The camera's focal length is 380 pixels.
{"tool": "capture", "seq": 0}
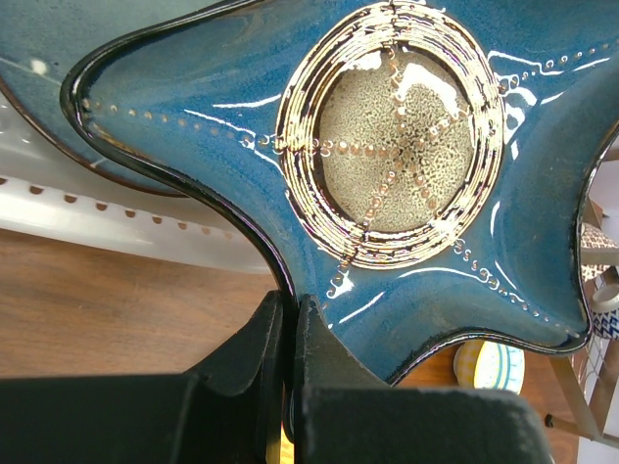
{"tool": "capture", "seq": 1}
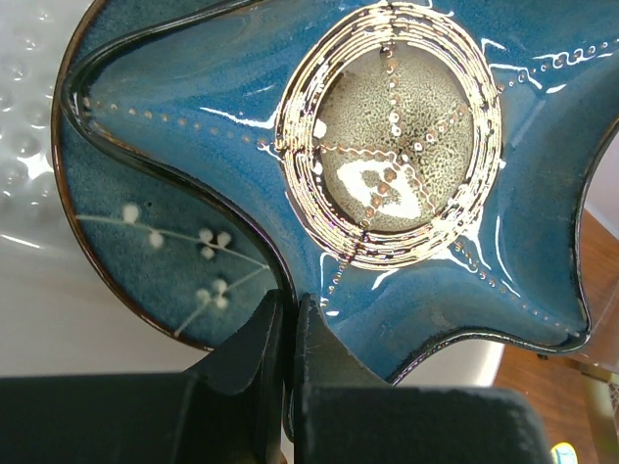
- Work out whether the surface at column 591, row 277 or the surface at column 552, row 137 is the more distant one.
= surface at column 591, row 277
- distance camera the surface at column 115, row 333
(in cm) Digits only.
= 24.2
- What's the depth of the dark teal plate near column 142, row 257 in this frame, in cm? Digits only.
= 17.0
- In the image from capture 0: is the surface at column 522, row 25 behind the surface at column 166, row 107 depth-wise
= Yes
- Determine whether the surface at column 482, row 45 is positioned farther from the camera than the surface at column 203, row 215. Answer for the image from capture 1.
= No
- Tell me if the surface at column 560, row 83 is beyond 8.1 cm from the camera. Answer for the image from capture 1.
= Yes
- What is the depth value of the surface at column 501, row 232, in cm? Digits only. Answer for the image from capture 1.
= 17.3
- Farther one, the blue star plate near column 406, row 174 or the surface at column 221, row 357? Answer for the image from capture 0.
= blue star plate near column 406, row 174
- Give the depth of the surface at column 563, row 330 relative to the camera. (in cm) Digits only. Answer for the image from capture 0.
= 16.8
